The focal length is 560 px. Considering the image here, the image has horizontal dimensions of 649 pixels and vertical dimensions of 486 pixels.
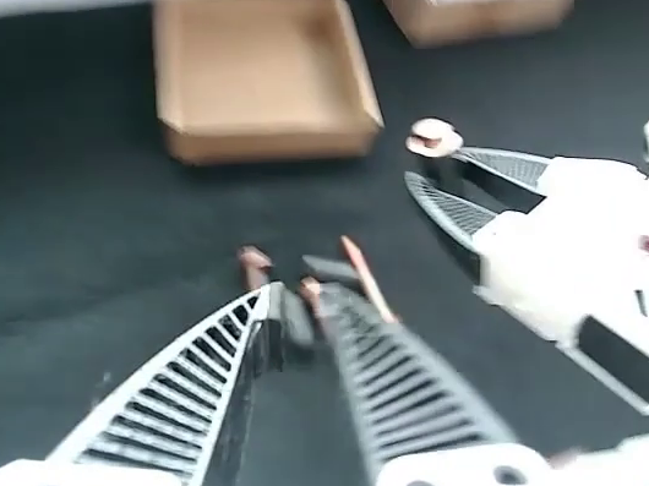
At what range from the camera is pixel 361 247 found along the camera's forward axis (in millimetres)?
408

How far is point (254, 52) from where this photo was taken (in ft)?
1.55

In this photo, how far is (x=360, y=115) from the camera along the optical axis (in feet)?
1.49

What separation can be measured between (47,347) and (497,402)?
285mm

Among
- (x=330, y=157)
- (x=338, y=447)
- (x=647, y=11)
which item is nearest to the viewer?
(x=338, y=447)

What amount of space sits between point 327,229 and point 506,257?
0.19 metres

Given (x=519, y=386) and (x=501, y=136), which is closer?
(x=519, y=386)

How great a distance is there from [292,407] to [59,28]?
0.36 m

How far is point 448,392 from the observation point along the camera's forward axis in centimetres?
9.2

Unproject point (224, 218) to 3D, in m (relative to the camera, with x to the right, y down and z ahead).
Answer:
(-0.071, -0.018, 0.398)

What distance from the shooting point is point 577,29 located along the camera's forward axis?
1.909ft

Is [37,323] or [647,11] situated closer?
[37,323]

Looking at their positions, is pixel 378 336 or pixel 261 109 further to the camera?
pixel 261 109

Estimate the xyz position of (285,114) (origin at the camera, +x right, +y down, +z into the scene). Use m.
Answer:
(-0.031, -0.104, 0.449)

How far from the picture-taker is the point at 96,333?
1.133 feet

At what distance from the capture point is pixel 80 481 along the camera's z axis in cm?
7.4

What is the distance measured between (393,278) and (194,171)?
16.6 cm

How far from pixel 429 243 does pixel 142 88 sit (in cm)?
25.5

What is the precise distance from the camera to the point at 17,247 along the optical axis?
0.36 m

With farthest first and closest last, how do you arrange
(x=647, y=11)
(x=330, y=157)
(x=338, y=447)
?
(x=647, y=11)
(x=330, y=157)
(x=338, y=447)

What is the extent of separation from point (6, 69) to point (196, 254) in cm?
21.3

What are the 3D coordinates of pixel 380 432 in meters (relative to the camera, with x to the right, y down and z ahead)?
(0.009, 0.030, 0.089)

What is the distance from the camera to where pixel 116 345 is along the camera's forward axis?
0.34m
